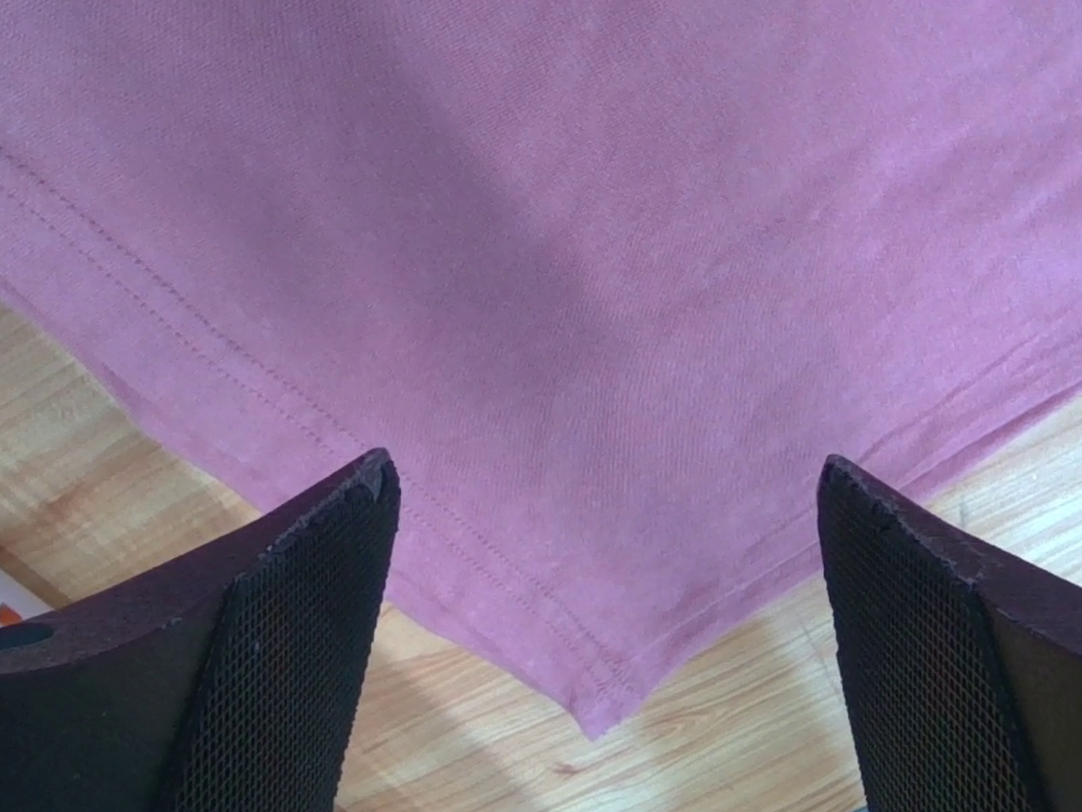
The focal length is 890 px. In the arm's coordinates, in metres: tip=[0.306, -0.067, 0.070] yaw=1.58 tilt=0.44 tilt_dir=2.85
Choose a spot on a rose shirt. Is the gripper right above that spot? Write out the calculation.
Rose shirt: pixel (646, 170)
Where the gripper would land: (570, 323)
Offset right in the picture: about 0.017 m
Offset up in the picture: about 0.036 m
Picture right, in the arm's axes = (cos(yaw), sin(yaw)) = (cos(1.58), sin(1.58)) = (-0.009, 1.000)
Picture up, in the arm's axes = (-sin(yaw), cos(yaw)) = (-1.000, -0.009)
Move = offset right * picture right + offset up * picture up = 0.017 * (-0.009, 1.000) + 0.036 * (-1.000, -0.009) = (-0.036, 0.017) m
Target = tip + move = (0.306, -0.067) + (-0.036, 0.017) = (0.270, -0.050) m
Distance to move = sqrt((-0.036)^2 + 0.017^2) = 0.040 m
Lined up (within 0.02 m)? 0.040 >= 0.02, so no
